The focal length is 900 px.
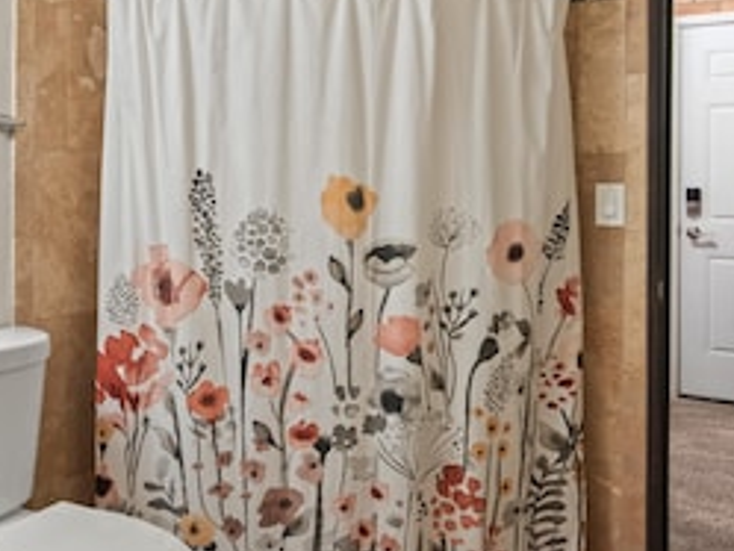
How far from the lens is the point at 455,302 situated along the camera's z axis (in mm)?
2432

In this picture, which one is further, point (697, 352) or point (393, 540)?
point (697, 352)

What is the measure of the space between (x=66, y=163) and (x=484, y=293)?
1.15 metres

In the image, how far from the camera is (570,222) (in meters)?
2.60

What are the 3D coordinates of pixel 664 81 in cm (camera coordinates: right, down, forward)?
(79, -55, 267)

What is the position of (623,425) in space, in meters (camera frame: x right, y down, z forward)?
(0.68, 0.40, 2.79)

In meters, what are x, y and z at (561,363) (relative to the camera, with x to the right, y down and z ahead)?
(0.50, 0.23, 2.65)

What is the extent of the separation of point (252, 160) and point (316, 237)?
0.82ft

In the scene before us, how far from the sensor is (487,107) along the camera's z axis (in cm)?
241

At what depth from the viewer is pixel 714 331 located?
5162 mm

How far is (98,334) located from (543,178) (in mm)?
1251

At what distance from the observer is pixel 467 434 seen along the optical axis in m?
2.47

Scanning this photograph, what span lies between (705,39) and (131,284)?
383cm

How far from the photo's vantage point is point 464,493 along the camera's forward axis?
2478mm

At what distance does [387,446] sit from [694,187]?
3349 mm

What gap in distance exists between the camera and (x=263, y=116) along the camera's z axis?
223cm

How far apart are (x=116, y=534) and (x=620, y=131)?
175 cm

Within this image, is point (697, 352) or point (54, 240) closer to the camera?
point (54, 240)

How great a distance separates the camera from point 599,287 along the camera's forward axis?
2.78 meters

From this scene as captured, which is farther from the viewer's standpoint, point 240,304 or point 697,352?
point 697,352

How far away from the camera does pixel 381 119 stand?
2302 millimetres
